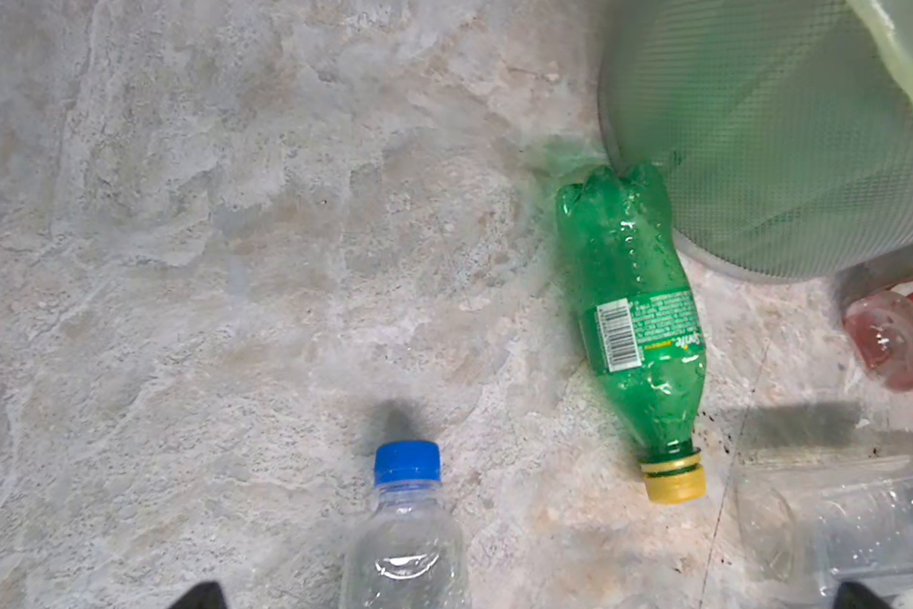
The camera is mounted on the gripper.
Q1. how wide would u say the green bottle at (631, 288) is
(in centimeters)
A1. The real width of the green bottle at (631, 288) is roughly 5.7 centimeters.

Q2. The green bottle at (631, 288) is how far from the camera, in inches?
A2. The estimated depth of the green bottle at (631, 288) from the camera is 12.2 inches.

